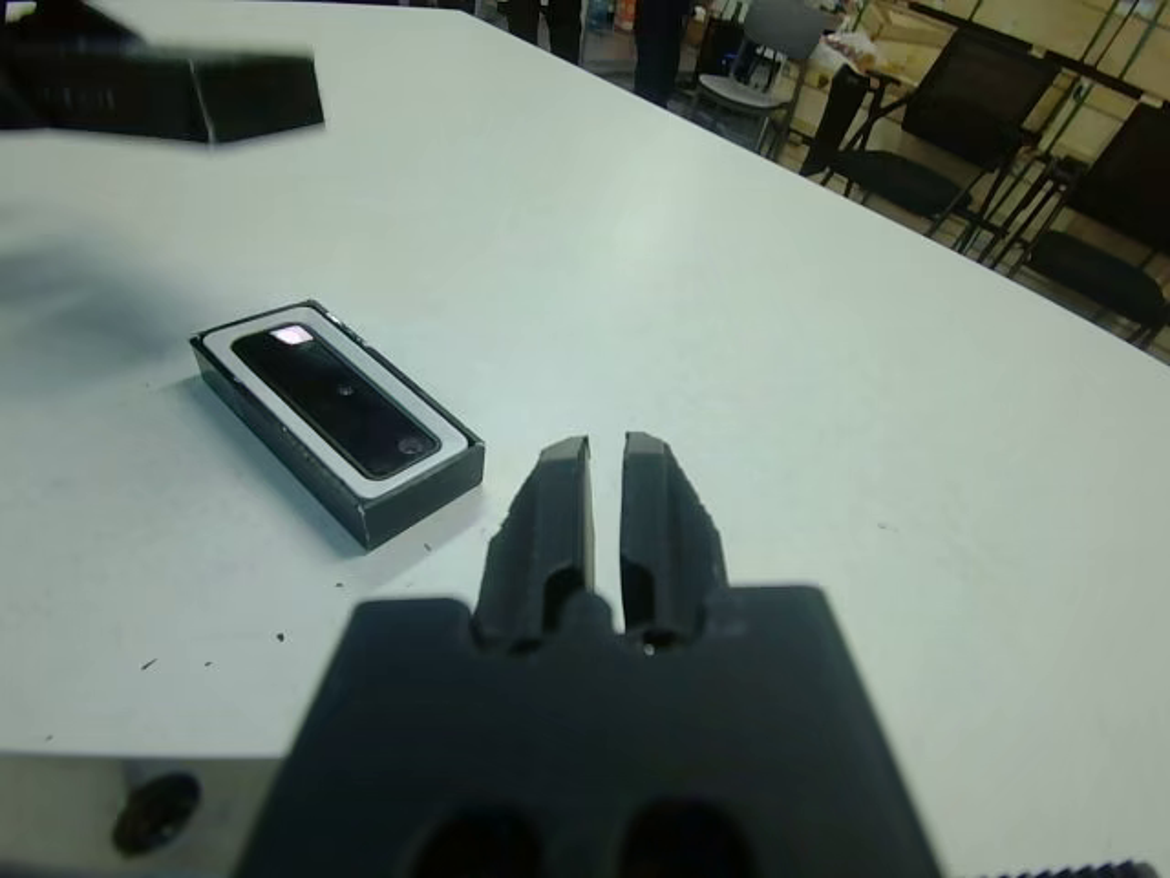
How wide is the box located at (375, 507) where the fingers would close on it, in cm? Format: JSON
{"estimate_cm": 5.1}
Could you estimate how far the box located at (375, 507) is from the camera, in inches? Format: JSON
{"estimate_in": 6.5}
